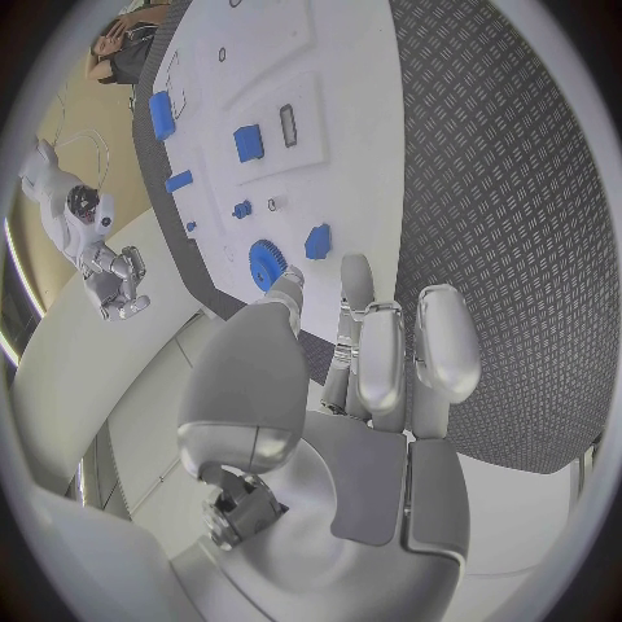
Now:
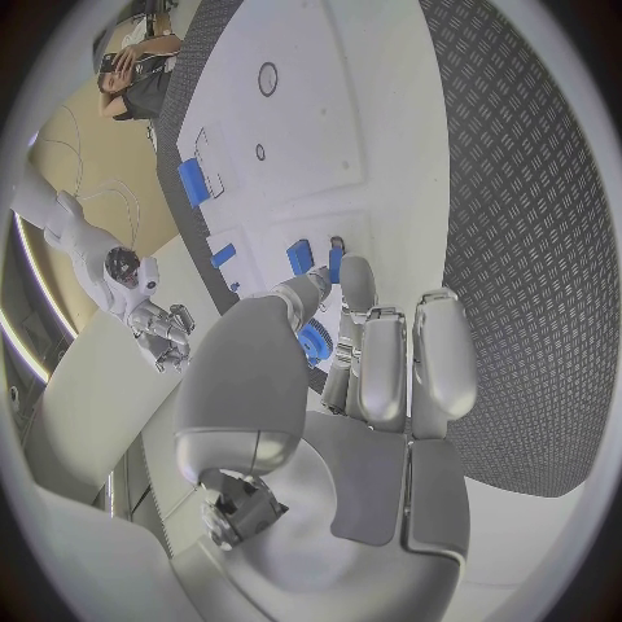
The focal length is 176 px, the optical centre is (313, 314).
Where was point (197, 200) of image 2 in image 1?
[162, 129]
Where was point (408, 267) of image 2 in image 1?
[363, 123]
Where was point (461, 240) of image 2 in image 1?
[419, 89]
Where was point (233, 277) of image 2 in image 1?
[190, 215]
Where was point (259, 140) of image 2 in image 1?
[223, 45]
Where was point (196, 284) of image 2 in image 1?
[165, 262]
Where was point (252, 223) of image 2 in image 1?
[210, 139]
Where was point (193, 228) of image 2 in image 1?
[160, 181]
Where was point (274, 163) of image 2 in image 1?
[233, 61]
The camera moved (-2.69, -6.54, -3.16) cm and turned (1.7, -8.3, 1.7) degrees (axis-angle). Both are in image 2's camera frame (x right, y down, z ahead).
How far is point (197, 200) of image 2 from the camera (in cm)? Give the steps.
In image 1: (162, 129)
Lens distortion: too large to triangulate
Estimated depth ~ 21.3 cm
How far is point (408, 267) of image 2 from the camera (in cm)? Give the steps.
In image 1: (363, 123)
Lens distortion: too large to triangulate
Estimated depth ~ 11.0 cm
